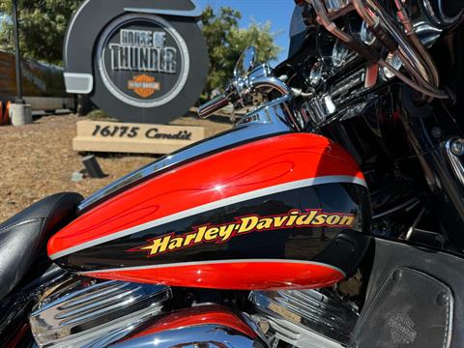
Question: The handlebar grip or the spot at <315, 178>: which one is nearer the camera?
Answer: The spot at <315, 178>, I think.

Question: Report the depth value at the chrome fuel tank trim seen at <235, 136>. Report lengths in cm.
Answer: Roughly 106.9 cm from the viewpoint.

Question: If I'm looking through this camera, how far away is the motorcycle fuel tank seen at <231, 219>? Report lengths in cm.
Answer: The motorcycle fuel tank seen at <231, 219> sits about 97.3 cm away.

